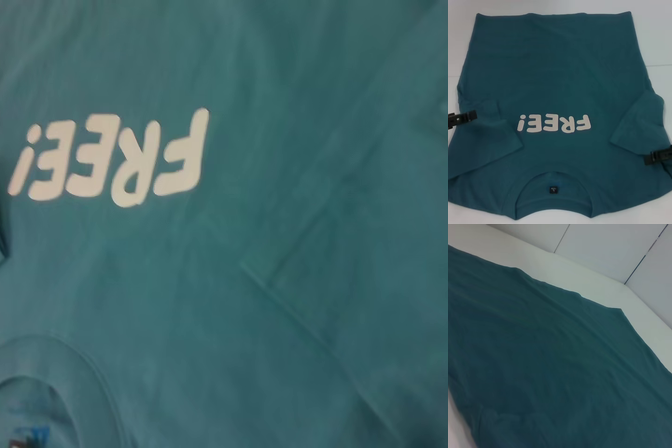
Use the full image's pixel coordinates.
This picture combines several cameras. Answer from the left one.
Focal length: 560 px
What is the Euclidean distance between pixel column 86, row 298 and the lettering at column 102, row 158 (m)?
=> 0.087 m
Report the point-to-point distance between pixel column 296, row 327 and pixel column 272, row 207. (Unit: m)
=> 0.057 m
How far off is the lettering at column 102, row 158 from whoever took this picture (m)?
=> 0.352 m
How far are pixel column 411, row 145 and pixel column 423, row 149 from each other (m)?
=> 0.005 m
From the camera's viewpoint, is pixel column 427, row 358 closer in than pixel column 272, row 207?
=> Yes
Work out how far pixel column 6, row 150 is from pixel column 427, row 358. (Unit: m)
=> 0.334 m
